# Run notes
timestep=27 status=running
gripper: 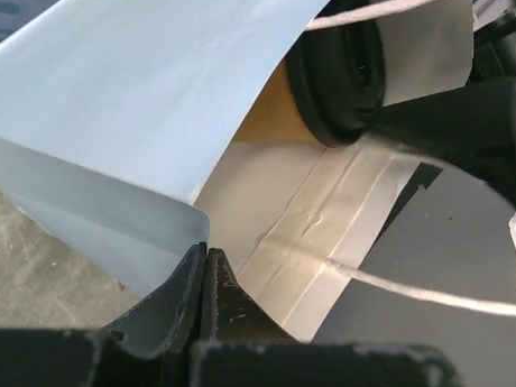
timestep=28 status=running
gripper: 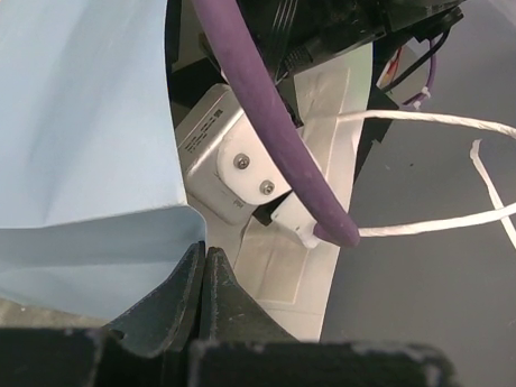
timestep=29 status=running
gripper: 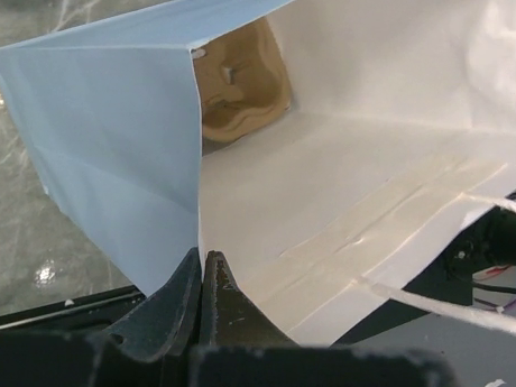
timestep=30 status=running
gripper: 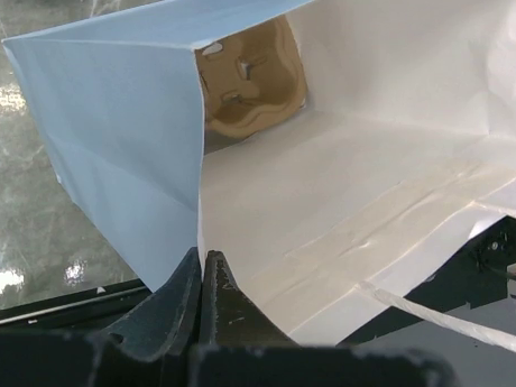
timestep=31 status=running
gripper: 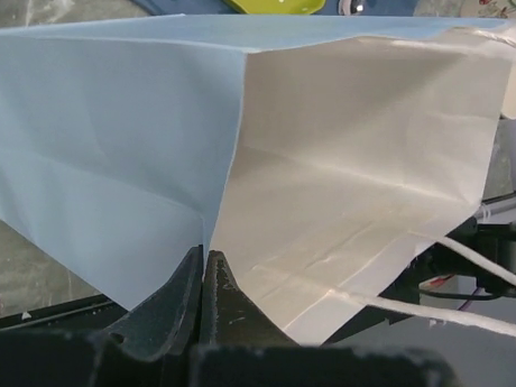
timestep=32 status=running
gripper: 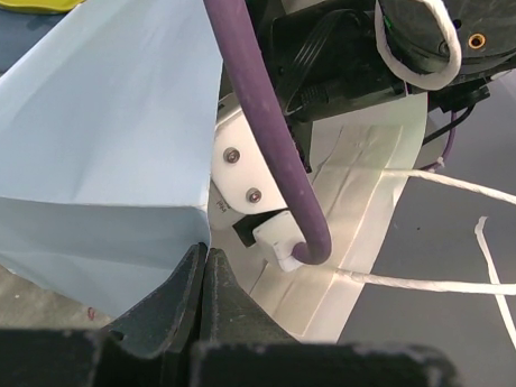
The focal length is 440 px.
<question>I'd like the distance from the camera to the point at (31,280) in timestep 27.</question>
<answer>34.3 cm</answer>
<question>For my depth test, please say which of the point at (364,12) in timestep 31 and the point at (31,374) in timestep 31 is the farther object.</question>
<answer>the point at (364,12) in timestep 31</answer>
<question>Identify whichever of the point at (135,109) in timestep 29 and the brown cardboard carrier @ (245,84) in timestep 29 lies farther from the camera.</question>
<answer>the brown cardboard carrier @ (245,84) in timestep 29</answer>
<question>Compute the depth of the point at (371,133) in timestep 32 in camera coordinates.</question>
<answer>27.6 cm</answer>
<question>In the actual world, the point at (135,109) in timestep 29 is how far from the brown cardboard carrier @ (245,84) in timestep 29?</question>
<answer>24.2 cm</answer>
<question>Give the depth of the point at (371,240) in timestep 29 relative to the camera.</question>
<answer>23.2 cm</answer>
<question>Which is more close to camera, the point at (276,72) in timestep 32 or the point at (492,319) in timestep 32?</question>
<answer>the point at (276,72) in timestep 32</answer>
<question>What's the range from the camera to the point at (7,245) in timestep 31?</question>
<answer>34.2 cm</answer>
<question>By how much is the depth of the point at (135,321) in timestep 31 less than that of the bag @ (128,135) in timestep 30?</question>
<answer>6.3 cm</answer>
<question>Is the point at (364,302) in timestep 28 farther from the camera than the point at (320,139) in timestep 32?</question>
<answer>yes</answer>
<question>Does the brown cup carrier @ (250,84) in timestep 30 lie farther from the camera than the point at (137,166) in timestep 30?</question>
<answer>yes</answer>
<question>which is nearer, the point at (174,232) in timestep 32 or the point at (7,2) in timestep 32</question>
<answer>the point at (174,232) in timestep 32</answer>
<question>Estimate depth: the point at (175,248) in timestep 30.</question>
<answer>14.6 cm</answer>
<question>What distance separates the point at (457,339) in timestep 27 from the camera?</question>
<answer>53.4 cm</answer>
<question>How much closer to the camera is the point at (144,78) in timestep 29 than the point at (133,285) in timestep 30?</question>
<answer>26.8 cm</answer>
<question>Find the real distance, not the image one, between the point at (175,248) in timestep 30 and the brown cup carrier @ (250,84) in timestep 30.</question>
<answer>25.1 cm</answer>
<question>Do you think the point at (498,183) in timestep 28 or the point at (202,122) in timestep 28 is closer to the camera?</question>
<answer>the point at (202,122) in timestep 28</answer>
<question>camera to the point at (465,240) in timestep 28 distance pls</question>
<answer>56.5 cm</answer>
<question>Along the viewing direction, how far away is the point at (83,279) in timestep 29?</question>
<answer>36.8 cm</answer>
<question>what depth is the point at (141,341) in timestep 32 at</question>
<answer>7.0 cm</answer>
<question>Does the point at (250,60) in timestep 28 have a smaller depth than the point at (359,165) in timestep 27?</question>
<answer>yes</answer>
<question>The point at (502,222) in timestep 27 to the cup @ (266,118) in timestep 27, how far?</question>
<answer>48.9 cm</answer>
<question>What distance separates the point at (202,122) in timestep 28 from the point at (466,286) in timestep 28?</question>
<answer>49.2 cm</answer>
